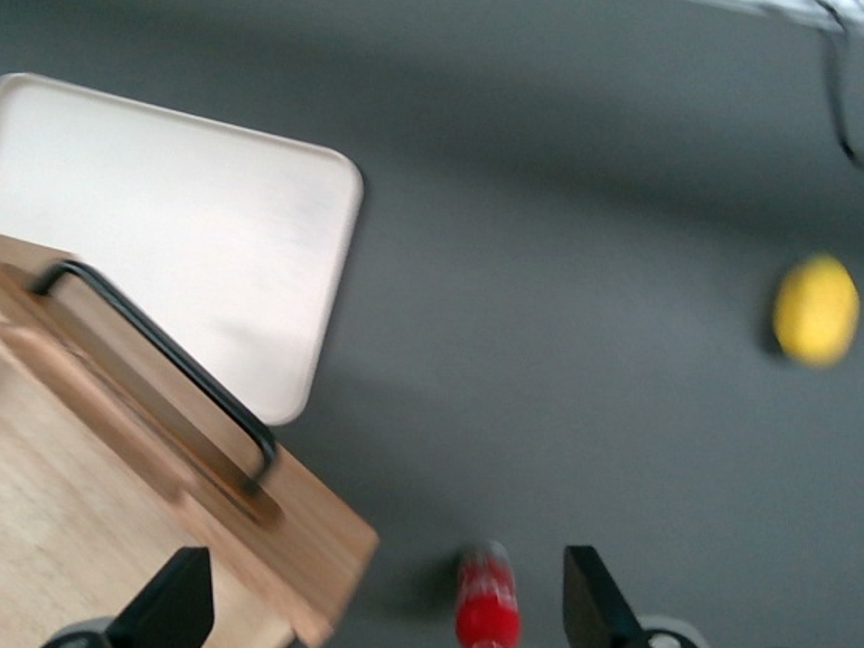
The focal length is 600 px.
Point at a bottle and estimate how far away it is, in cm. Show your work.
Pixel: (484, 620)
Opposite edges: (454, 623), (521, 623)
Size in pixels = 521 - 454 = 67 px
True size ≈ 5.2 cm
Depth = focal length · true size / size in pixels = 600 · 5.2 / 67 = 46.6 cm
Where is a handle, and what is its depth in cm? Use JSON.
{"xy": [185, 362], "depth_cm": 26.2}
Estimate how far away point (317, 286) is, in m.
0.574
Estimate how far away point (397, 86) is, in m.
0.563
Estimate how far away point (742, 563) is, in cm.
56.2
